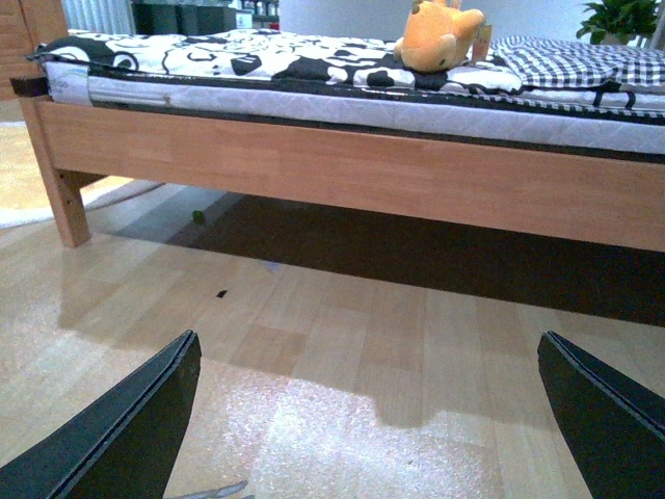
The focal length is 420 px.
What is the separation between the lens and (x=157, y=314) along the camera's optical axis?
3.089 ft

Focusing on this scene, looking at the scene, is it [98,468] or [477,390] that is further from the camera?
[477,390]

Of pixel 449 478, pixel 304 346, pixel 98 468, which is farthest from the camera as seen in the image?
pixel 304 346

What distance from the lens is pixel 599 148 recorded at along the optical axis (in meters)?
0.797

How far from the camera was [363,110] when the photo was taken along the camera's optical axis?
2.805ft

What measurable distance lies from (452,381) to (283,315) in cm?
39.5

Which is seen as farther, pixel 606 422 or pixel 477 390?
pixel 477 390

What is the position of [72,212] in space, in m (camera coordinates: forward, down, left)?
(1.126, -0.114, 0.715)

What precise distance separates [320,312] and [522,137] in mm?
570

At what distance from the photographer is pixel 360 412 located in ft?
2.435

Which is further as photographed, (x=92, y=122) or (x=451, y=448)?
(x=92, y=122)

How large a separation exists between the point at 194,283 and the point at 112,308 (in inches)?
7.61

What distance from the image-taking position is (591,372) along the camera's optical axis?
84 millimetres

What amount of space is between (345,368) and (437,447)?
0.230 meters

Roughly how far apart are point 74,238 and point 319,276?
27.49 inches

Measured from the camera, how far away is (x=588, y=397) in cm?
8.3

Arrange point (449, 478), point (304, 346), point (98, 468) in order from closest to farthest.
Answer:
point (98, 468), point (449, 478), point (304, 346)

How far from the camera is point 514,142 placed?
2.713 ft

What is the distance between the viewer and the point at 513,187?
84.0cm

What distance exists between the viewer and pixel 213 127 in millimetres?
916

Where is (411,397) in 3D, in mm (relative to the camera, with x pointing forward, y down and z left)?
(779, 271, -149)

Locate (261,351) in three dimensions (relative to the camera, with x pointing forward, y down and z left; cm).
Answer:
(86.1, 20.3, 14.9)

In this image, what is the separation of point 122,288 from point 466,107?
894 mm
